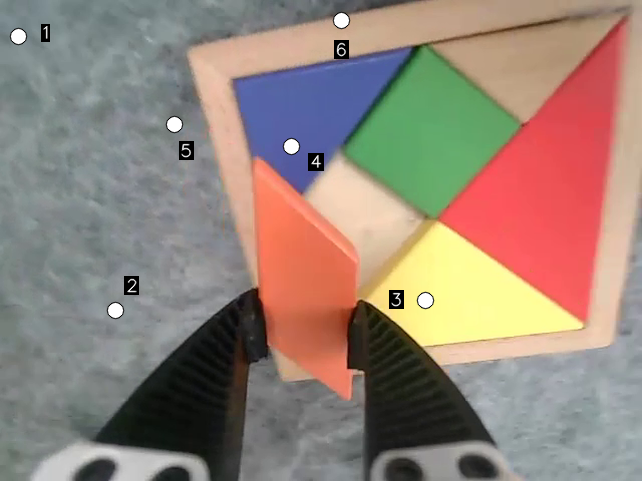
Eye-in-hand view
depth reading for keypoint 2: 17.0 centimetres
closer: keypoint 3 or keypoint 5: keypoint 5
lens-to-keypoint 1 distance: 12.8 centimetres
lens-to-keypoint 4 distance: 13.8 centimetres
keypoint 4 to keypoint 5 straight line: 3.7 centimetres
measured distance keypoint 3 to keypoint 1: 15.1 centimetres
